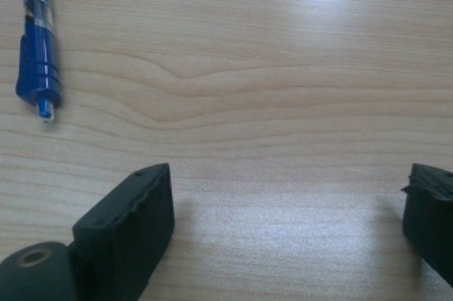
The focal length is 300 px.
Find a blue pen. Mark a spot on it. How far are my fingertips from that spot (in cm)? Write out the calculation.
Where the fingertips would meet: at (286, 180), depth ≈ 11.2 cm
Blue pen: at (37, 85), depth ≈ 12.2 cm
Forward = object depth - fingertip depth = 12.2 - 11.2 = 1.0 cm
Right of the fingertips ≈ -10.2 cm
Down from the fingertips ≈ -3.9 cm
Total distance = sqrt(forward^2 + right^2 + down^2) = sqrt(1.0^2 + (-10.2)^2 + (-3.9)^2) = 11.0 cm
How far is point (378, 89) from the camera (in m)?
0.133
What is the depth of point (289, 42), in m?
0.147
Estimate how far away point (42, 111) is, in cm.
11.9
